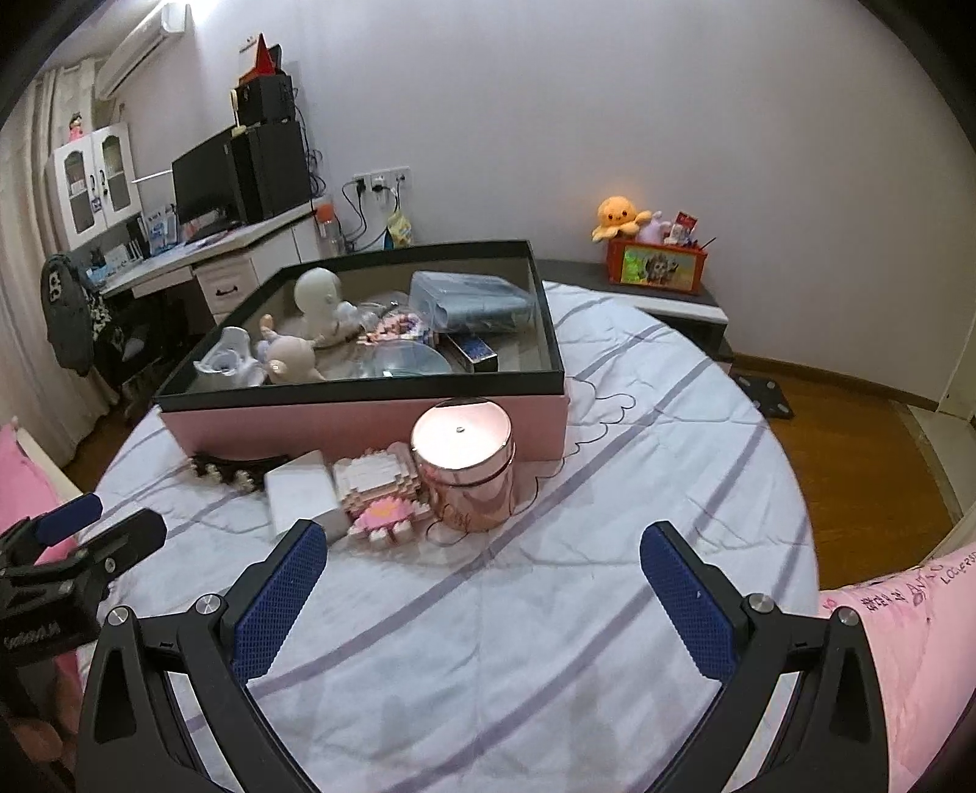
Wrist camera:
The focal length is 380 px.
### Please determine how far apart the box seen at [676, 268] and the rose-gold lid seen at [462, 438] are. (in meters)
1.208 m

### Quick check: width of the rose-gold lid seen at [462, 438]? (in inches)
1.7 in

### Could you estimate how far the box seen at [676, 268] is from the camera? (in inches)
41.2 in

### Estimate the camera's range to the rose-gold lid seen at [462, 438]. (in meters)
0.163 m

